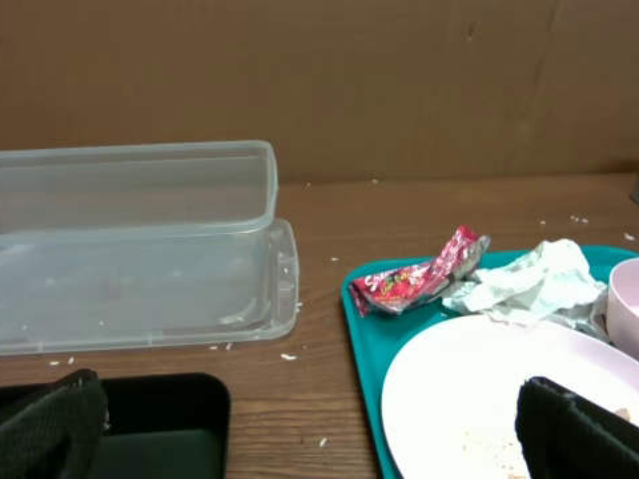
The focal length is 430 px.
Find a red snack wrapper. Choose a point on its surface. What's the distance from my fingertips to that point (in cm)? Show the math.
Where the fingertips would meet: at (308, 394), depth ~ 9.5 cm
Red snack wrapper: at (396, 290), depth ~ 36.4 cm
Forward = object depth - fingertip depth = 36.4 - 9.5 = 26.9 cm
Right of the fingertips ~ 7.1 cm
Down from the fingertips ~ 0.8 cm
Distance = sqrt(forward**2 + right**2 + down**2) = sqrt(26.9**2 + 7.1**2 + 0.8**2) = 27.8 cm
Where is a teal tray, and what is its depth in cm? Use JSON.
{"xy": [381, 331], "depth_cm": 34.7}
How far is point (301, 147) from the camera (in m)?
0.594
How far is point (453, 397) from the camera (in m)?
0.285
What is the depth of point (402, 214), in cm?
53.1
